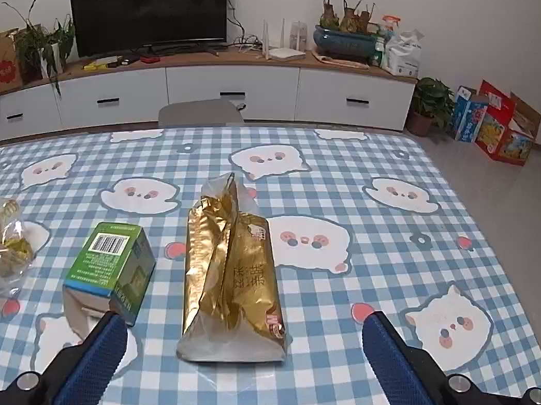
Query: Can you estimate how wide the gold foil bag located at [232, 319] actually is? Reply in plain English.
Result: The gold foil bag located at [232, 319] has a width of 7.9 centimetres.
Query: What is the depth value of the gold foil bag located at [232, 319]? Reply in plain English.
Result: The range from the camera to the gold foil bag located at [232, 319] is 19.2 centimetres.
